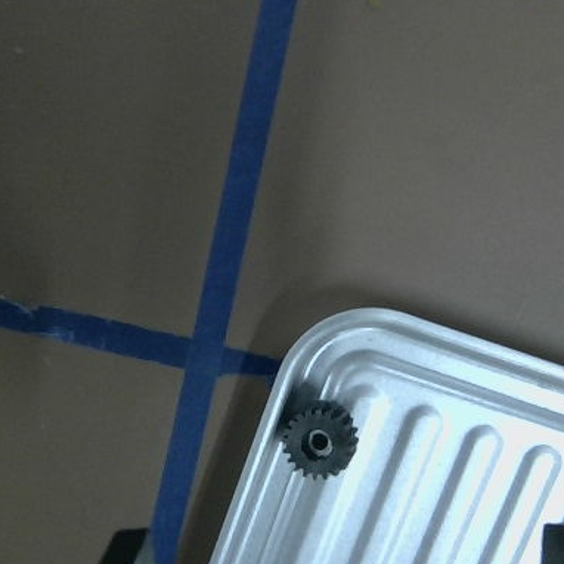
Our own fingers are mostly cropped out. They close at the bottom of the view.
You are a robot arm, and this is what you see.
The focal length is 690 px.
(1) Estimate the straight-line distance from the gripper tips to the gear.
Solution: 5 cm
